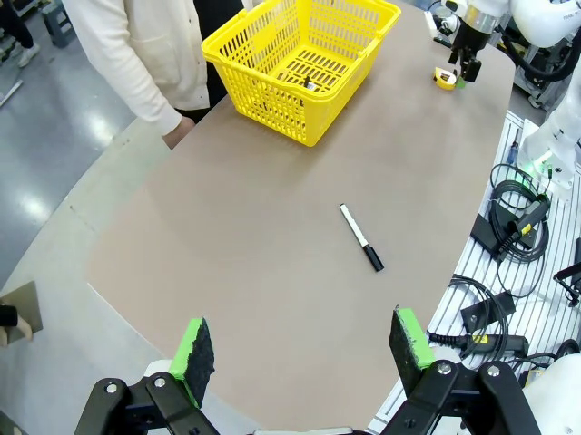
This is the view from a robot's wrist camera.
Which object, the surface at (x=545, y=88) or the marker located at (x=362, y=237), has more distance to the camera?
I'd go with the surface at (x=545, y=88).

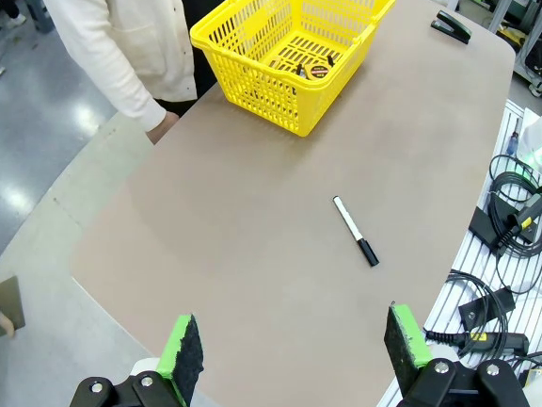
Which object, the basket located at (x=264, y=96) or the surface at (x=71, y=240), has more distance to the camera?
I'd go with the surface at (x=71, y=240).

